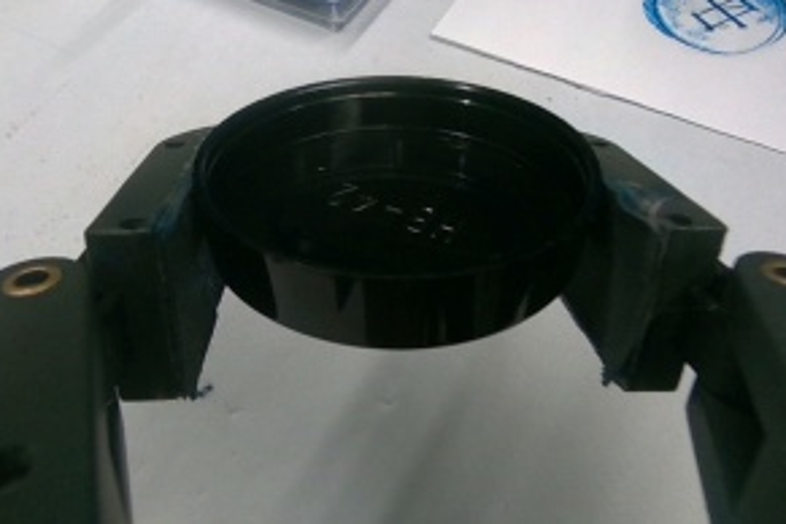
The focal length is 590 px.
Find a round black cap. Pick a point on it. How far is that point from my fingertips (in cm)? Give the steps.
Where the fingertips would meet: at (377, 185), depth ≈ 10.8 cm
Round black cap: at (395, 209), depth ≈ 9.0 cm
Forward = object depth − fingertip depth = 9.0 − 10.8 = -1.8 cm
Right of the fingertips ≈ 0.2 cm
Down from the fingertips ≈ 0.4 cm
Straight-line distance = √(forward² + right² + down²) = √((-1.8)² + 0.2² + 0.4²) = 1.9 cm
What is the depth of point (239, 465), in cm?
13.0
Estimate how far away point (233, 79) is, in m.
0.194
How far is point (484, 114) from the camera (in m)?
0.090
